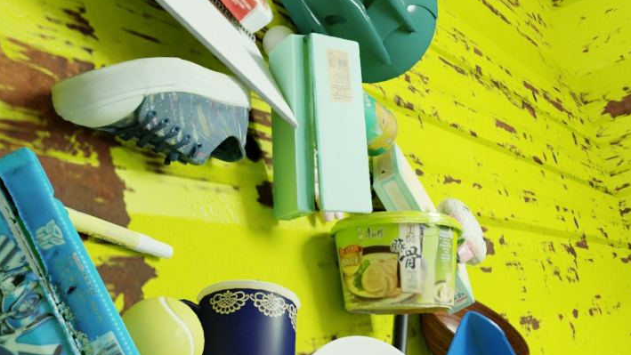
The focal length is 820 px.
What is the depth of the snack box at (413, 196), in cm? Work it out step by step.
Edges: (378, 155), (468, 306)
True span across the line of sight ≈ 22.6 cm
Span in the image = sqrt((468 - 378)^2 + (306 - 155)^2) = 176 px
Depth = focal length * true span / span in the image = 820 * 22.6 / 176 = 105.3 cm
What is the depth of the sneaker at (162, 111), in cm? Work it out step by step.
Edges: (52, 106), (249, 114)
True span across the line of sight ≈ 16.6 cm
Span in the image = sqrt((249 - 52)^2 + (114 - 106)^2) = 197 px
Depth = focal length * true span / span in the image = 820 * 16.6 / 197 = 69.1 cm
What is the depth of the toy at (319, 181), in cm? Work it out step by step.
Edges: (314, 151), (341, 219)
True span across the line of sight ≈ 8.4 cm
Span in the image = sqrt((341 - 314)^2 + (219 - 151)^2) = 73 px
Depth = focal length * true span / span in the image = 820 * 8.4 / 73 = 94.4 cm
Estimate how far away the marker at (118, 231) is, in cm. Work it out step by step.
Edges: (69, 217), (173, 255)
True span across the line of sight ≈ 8.5 cm
Span in the image = sqrt((173 - 69)^2 + (255 - 217)^2) = 111 px
Depth = focal length * true span / span in the image = 820 * 8.5 / 111 = 62.8 cm
